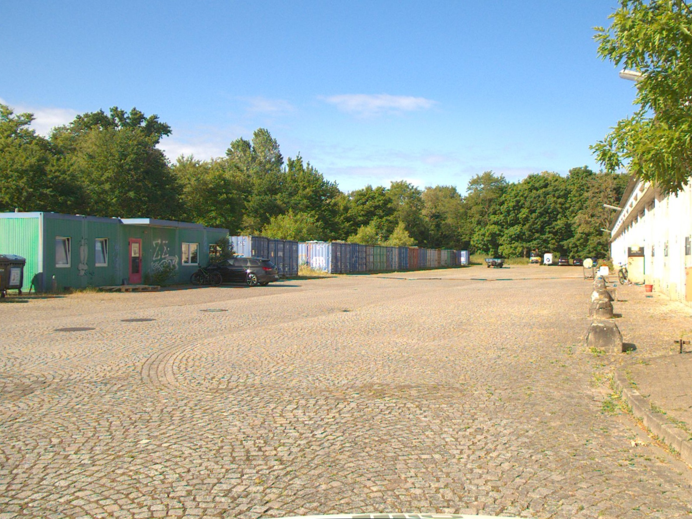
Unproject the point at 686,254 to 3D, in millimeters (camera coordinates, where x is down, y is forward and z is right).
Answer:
(-131, 18885, 9361)

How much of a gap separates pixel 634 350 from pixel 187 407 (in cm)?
674

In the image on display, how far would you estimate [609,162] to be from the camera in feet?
23.7

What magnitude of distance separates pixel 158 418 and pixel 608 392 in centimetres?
485

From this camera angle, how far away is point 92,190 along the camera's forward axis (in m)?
55.0

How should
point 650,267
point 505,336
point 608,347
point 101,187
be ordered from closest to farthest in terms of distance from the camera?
point 608,347
point 505,336
point 650,267
point 101,187

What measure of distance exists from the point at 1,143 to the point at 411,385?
78310mm

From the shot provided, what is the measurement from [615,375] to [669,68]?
13.2ft

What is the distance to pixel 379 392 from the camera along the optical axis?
778 cm

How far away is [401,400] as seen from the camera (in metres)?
7.44

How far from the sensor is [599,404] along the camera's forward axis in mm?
7224

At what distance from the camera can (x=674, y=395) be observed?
7.09m

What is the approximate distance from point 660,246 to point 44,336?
21.9 m

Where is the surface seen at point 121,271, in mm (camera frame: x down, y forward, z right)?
(522, 32014, -10171)

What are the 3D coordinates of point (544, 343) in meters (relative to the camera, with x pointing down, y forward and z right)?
(1.32, 11.43, 3.28)

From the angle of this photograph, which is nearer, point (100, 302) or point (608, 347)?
point (608, 347)

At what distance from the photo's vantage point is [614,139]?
23.7 feet

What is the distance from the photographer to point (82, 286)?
29.4 m

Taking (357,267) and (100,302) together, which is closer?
(100,302)

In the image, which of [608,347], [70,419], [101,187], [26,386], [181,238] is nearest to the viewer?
[70,419]

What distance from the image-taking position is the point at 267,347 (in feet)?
39.7

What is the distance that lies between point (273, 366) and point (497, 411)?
381 cm
